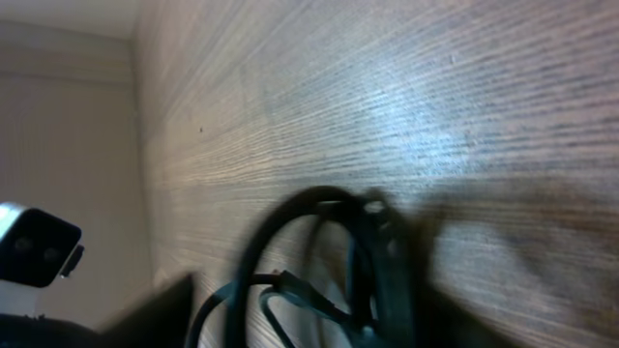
Q: How far apart, point to point, are the spot at <502, 320> and the spot at <513, 150> in mm?
A: 63 mm
Q: How far apart, point to point, are the spot at <594, 278> and the spot at <328, 185> in mm?
A: 125 mm
Q: How far apart, point to point, are the spot at <284, 226> and the spot at <269, 146> in mm?
A: 63 mm
Q: Going by depth from the camera, is the spot at <269, 146> the nearer one relative to the spot at <594, 278>? (Y/N)
A: N
Q: nearer the camera? the spot at <284, 226> or the spot at <328, 185>
A: the spot at <328, 185>
Q: What's the camera depth reading for the spot at <502, 320> in mm?
A: 116 mm
Q: Could you estimate how far the spot at <506, 67> is from the camera in mm?
A: 108 mm
